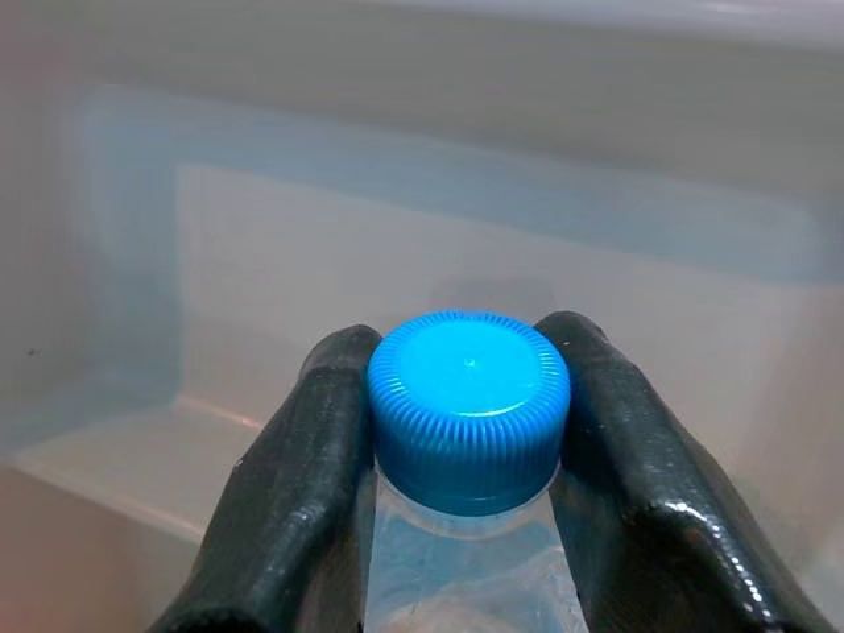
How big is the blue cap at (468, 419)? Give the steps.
Real size: about 3.3 cm
Edge pixels: (468, 311), (468, 514)
Size in the image = 514 - 311 = 203 px
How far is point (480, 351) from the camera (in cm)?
8.0
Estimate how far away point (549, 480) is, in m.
0.08
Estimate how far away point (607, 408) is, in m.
0.07
